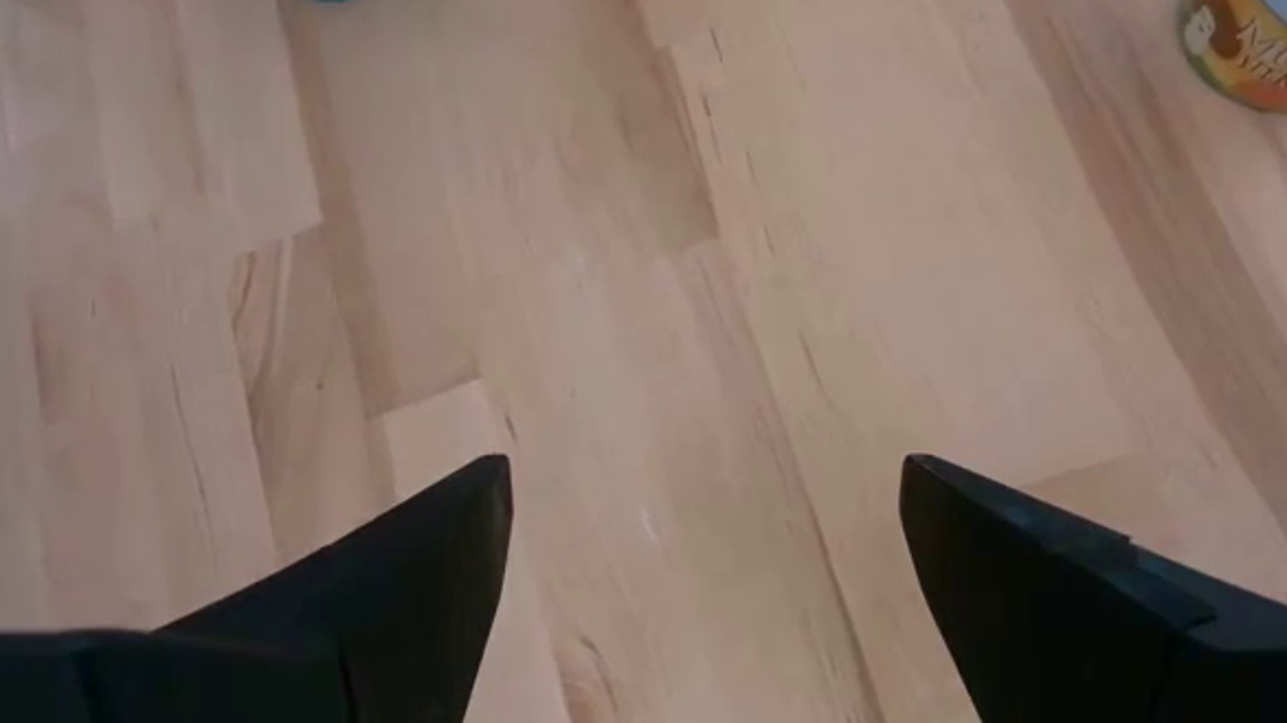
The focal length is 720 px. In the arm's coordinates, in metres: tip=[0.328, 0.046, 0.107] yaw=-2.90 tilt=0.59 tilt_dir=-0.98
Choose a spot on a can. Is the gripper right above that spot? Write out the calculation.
Can: at (1266, 5)
Spot straight below the gripper: (765, 491)
Error right in the image ≈ 0.137 m
Error up in the image ≈ 0.126 m
Image right, in the arm's axes = (cos(yaw), sin(yaw)) = (cos(-2.90), sin(-2.90)) = (-0.971, -0.239)
Image up, in the arm's axes = (-sin(yaw), cos(yaw)) = (0.239, -0.971)
Move = error right × image right + error up × image up = 0.137 × (-0.971, -0.239) + 0.126 × (0.239, -0.971) = (-0.103, -0.155) m
New position = tip + move = (0.328, 0.046) + (-0.103, -0.155) = (0.225, -0.109) m
Length of the move = √((-0.103)² + (-0.155)²) = 0.186 m
Lined up (within 0.02 m)? 0.186 ≥ 0.02, so no
